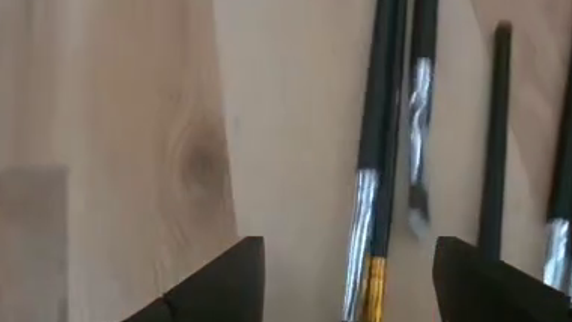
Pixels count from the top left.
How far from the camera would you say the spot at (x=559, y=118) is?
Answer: About 5.9 in from the camera.
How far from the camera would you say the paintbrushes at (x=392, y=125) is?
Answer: About 5.7 in from the camera.
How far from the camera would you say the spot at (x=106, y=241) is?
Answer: About 5.1 in from the camera.
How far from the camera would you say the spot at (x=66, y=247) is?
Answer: About 5.1 in from the camera.
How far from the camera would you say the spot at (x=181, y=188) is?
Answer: About 5.3 in from the camera.
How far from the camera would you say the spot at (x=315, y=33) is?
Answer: About 6.2 in from the camera.
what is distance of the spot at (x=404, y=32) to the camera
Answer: It's roughly 6.2 in from the lens.
